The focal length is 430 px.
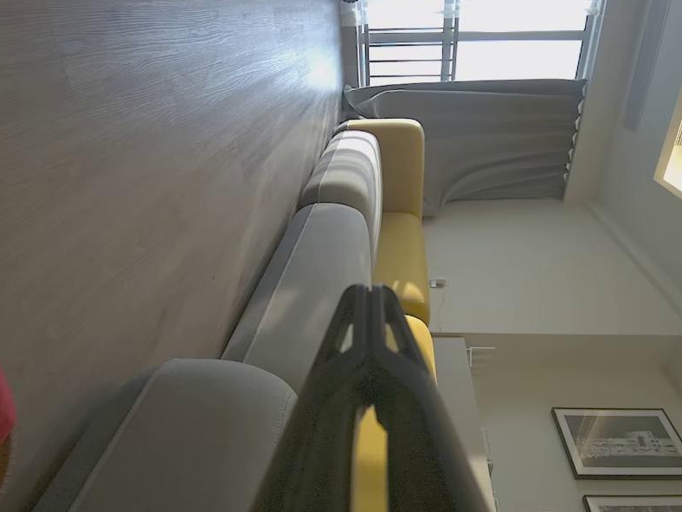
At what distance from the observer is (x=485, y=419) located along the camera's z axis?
2.188 meters

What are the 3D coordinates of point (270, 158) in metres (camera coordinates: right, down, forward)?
(-0.264, -0.369, 1.616)

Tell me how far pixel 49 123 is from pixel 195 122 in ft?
1.477

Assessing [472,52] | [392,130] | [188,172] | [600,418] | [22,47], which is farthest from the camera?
[472,52]

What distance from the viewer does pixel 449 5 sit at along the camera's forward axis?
3317 mm

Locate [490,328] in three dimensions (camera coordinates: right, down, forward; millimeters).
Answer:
(851, 416, 2377)

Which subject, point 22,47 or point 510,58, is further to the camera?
point 510,58

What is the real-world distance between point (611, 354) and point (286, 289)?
7.134 ft

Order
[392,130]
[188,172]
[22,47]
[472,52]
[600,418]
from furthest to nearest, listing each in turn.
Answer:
[472,52] > [392,130] > [600,418] > [188,172] > [22,47]

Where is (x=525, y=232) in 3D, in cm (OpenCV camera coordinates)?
(153.1, -19.6, 341.0)

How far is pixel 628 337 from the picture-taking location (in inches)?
92.61

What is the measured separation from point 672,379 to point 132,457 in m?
2.929

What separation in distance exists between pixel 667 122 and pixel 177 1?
3431mm

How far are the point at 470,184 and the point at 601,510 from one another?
105.05 inches

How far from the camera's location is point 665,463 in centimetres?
194.2

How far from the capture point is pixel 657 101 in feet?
9.918

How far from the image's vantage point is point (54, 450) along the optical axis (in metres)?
0.624

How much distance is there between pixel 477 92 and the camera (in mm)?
3437

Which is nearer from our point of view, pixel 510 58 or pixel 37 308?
pixel 37 308

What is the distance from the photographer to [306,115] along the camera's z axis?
2.191 metres

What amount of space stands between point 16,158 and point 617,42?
4179 millimetres

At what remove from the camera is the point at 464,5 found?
330.9 centimetres

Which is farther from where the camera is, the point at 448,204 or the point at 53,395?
the point at 448,204
